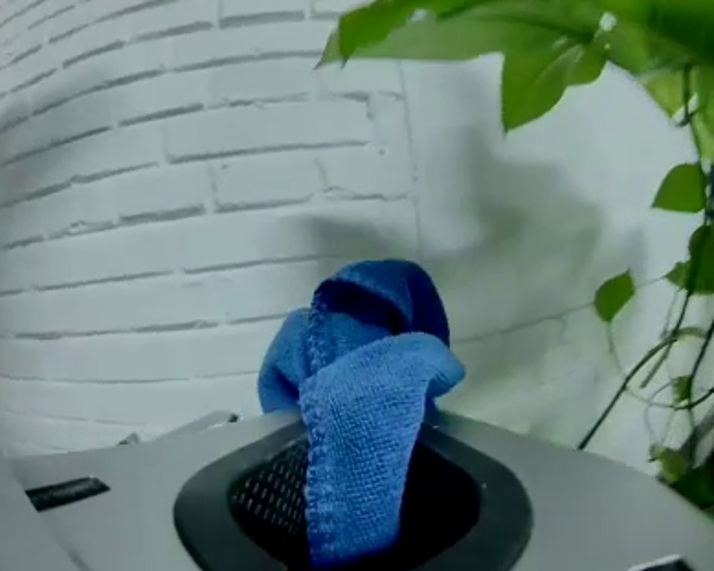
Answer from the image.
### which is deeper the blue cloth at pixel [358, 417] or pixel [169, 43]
My answer is pixel [169, 43].

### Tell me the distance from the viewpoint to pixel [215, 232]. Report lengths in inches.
Depth: 12.0 in.

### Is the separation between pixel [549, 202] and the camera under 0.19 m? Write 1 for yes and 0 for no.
0

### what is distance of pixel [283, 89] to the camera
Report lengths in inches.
It's 11.4 in away.

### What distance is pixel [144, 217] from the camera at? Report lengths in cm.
Roughly 28.6 cm from the viewpoint.

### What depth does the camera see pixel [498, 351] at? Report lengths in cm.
Roughly 40.3 cm from the viewpoint.

